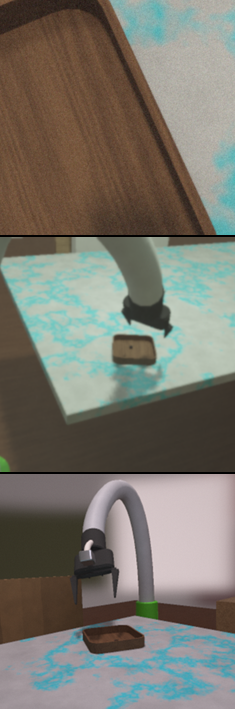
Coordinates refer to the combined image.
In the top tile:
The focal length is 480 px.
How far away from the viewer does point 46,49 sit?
0.607 ft

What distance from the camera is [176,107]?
0.583 ft

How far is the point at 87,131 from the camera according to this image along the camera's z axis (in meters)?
0.174

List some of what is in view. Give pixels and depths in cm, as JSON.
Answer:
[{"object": "tray", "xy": [48, 190], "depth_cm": 16.9}]

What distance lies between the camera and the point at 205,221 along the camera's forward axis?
0.145 metres

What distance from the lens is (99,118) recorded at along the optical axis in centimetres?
17.5

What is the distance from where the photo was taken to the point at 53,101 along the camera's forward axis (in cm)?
17.9

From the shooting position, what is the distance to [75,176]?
0.170 m
